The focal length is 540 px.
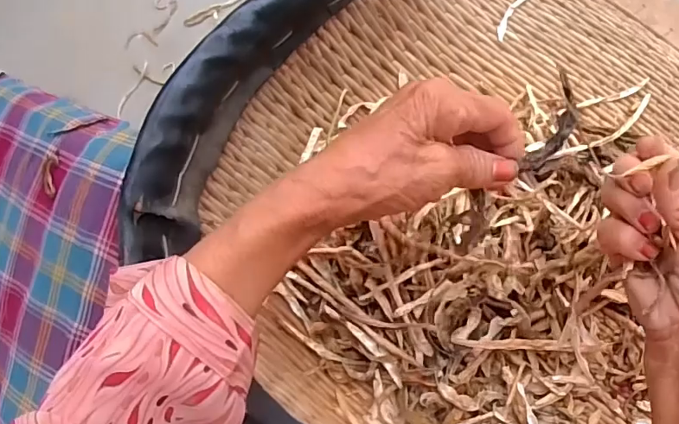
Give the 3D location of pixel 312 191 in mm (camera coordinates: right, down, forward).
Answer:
(-13, -9, 246)

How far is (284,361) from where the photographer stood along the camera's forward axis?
0.392 meters

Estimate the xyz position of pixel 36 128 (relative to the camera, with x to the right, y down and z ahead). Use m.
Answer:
(-0.439, -0.135, 0.670)

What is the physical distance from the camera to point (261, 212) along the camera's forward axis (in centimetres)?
24.5

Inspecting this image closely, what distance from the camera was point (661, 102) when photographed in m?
0.410

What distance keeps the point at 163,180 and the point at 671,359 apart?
32.2cm

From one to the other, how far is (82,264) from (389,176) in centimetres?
47.7

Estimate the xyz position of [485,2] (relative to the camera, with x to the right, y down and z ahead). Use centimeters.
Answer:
(12.5, -20.0, 45.9)

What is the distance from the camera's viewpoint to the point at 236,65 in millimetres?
351

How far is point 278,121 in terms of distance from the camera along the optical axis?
41.1 centimetres

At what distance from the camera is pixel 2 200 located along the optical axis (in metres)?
0.680

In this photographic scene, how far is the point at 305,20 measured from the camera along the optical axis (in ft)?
1.266

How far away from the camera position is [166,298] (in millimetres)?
238

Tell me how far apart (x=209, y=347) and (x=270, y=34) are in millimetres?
224

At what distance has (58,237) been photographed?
598 mm
